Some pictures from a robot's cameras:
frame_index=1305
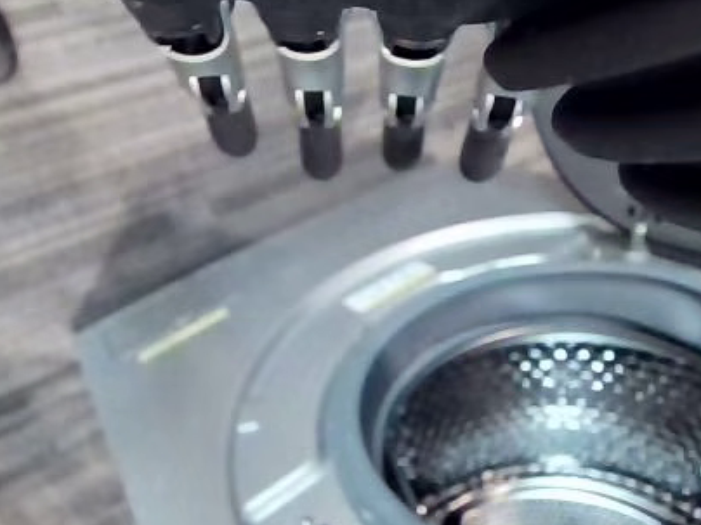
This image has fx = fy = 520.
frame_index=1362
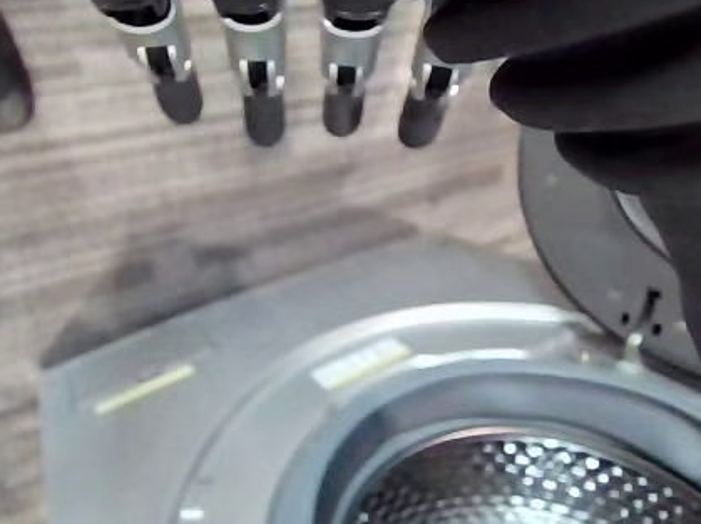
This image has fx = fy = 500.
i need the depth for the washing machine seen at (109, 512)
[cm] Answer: 33.0 centimetres.
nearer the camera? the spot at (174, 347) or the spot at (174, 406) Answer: The spot at (174, 406).
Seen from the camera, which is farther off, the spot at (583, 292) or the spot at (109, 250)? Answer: The spot at (109, 250).
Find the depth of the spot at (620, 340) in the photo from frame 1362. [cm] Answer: 44.2 centimetres.
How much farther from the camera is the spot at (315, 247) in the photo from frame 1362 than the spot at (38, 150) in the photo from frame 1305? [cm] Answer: 16.0 centimetres.
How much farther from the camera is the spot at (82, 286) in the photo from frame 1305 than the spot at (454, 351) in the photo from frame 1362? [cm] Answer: 10.9 centimetres.
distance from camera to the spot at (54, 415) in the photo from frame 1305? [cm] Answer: 59.0 centimetres.
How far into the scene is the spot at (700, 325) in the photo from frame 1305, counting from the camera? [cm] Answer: 42.2 centimetres.
